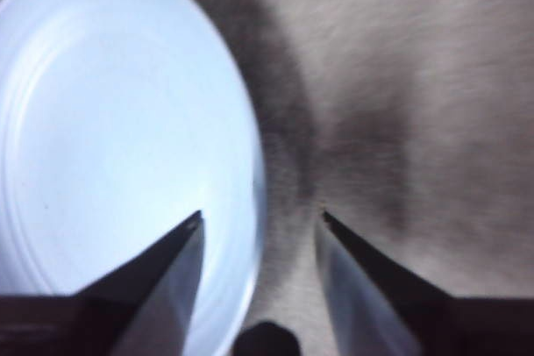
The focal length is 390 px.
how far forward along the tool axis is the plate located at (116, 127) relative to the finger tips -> 7.8 cm.
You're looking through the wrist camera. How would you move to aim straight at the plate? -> 7.1 cm left; 1.0 cm up.
